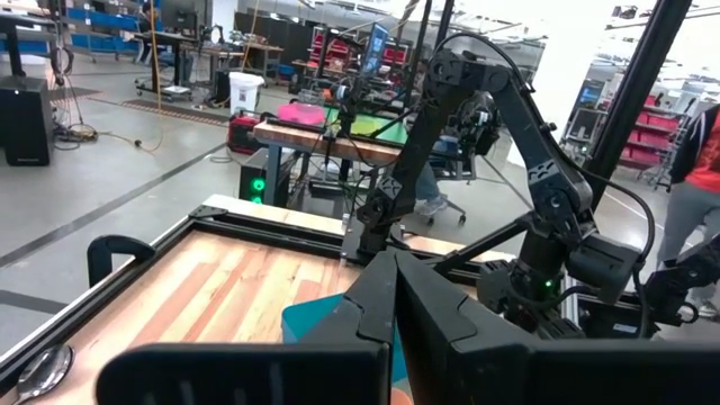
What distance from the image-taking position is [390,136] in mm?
1916

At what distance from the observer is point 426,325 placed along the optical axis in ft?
0.234

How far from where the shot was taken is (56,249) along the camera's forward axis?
1.992 meters

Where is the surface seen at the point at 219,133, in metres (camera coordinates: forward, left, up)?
(4.611, 1.806, 0.915)

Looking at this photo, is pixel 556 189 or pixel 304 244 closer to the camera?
pixel 556 189

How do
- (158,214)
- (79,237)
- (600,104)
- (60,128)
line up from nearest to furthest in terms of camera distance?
(79,237), (158,214), (60,128), (600,104)

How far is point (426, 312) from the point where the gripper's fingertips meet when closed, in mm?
39

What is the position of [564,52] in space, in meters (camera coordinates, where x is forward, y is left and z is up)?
(4.515, -2.526, 1.916)

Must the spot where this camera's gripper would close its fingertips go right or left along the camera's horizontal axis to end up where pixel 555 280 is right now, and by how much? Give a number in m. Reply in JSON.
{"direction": "right", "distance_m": 0.260}

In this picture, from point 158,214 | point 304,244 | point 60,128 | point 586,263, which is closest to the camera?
point 586,263

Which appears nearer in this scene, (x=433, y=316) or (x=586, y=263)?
(x=433, y=316)

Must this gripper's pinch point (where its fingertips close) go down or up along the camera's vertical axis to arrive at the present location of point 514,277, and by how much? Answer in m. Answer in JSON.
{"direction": "down", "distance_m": 0.085}

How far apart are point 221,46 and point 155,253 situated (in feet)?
16.956

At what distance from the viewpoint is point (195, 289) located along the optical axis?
1.885ft

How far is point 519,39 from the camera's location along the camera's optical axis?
15.320 ft

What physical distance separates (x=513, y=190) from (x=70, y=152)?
14.783 feet

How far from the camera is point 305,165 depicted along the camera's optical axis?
107.81 inches

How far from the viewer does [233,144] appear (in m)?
3.974

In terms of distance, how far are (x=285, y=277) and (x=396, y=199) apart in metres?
0.246

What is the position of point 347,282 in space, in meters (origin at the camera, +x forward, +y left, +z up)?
(0.668, 0.028, -0.142)

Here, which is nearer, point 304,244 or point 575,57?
point 304,244

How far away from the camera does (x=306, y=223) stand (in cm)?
84.3

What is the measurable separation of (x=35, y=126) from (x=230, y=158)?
5.148 feet

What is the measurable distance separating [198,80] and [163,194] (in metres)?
3.428

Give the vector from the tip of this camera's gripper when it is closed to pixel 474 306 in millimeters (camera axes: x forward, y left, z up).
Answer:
(-39, -12, 0)

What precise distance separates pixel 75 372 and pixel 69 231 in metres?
2.275

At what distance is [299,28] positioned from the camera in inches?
194.78
